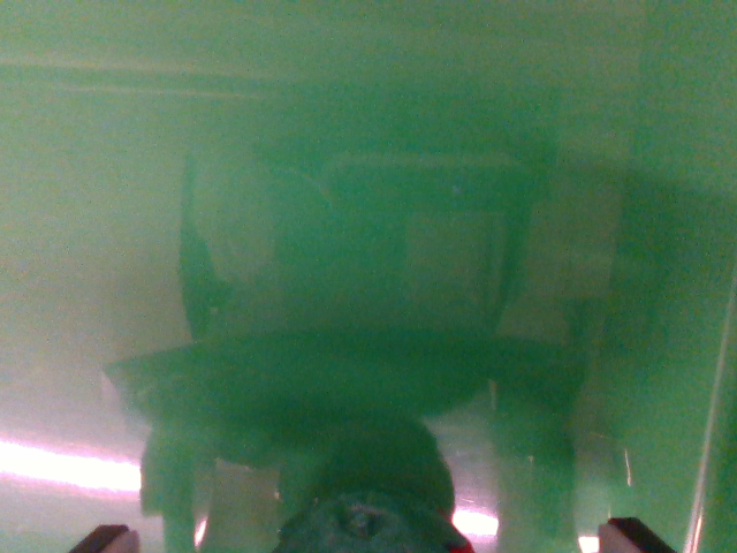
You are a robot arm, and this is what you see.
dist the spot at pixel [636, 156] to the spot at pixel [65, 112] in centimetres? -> 11.4
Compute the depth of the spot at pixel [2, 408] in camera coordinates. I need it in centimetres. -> 15.1
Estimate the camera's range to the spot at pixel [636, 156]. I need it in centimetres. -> 14.3
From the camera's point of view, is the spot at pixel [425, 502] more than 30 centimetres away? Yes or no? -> no
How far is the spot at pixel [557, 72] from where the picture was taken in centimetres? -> 13.9
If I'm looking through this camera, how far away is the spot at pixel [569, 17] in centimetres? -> 13.7
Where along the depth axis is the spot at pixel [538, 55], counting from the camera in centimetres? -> 13.9
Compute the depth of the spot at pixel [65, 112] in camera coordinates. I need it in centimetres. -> 14.0
